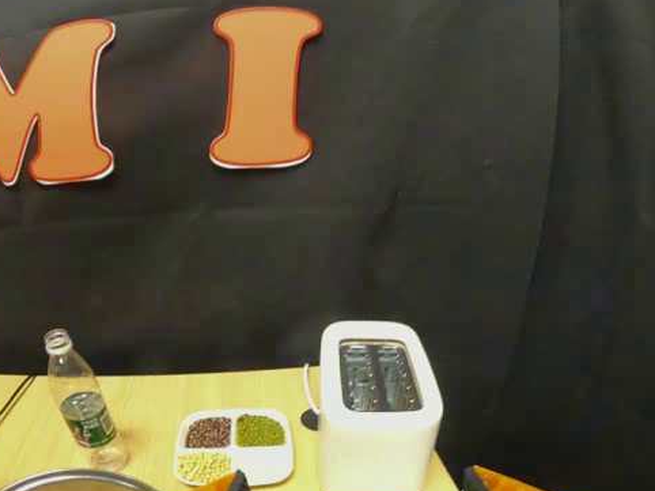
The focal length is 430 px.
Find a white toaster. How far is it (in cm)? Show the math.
Pixel: (379, 382)
Edges: (320, 412), (442, 412)
Span in the image = 442 - 320 = 122 px
True span: about 11.7 cm
Distance from the camera = focal length * true span / span in the image = 430 * 11.7 / 122 = 41.2 cm
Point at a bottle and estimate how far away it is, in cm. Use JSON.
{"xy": [76, 392], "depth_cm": 39.5}
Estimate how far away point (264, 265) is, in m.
0.693
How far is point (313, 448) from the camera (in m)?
0.533
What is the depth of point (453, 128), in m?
0.642
